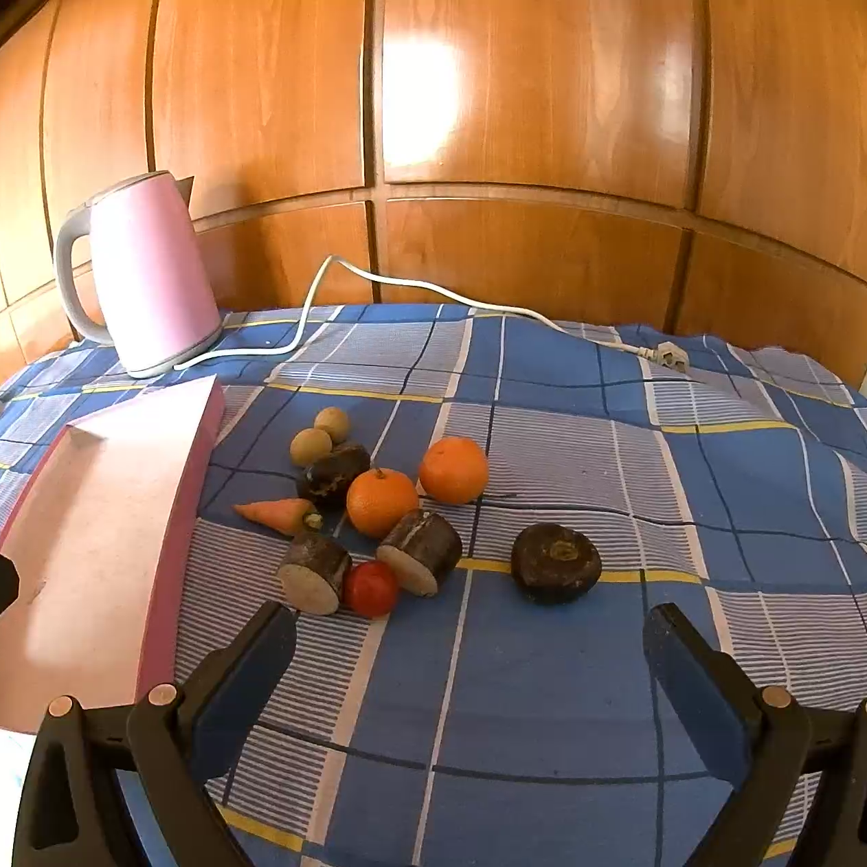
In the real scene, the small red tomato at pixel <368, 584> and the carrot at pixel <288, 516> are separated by 69 millimetres, point to point.
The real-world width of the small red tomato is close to 25 millimetres.
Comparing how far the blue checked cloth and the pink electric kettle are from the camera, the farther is the pink electric kettle.
